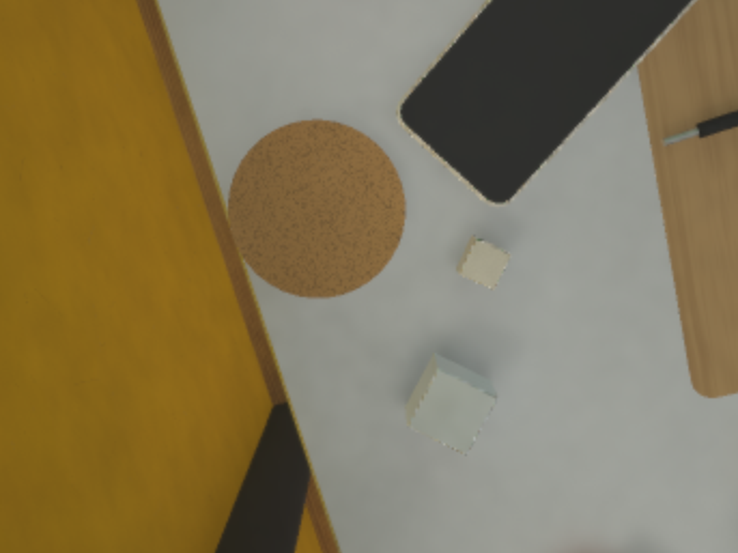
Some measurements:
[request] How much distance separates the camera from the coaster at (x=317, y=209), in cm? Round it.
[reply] 45 cm.
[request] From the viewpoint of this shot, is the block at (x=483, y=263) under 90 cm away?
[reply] Yes.
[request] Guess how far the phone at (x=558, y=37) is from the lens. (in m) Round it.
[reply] 0.43 m.
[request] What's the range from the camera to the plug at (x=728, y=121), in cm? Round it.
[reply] 44 cm.
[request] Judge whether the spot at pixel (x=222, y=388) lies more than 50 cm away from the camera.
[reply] Yes.
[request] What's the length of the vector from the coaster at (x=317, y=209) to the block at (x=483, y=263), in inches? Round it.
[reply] 3 in.
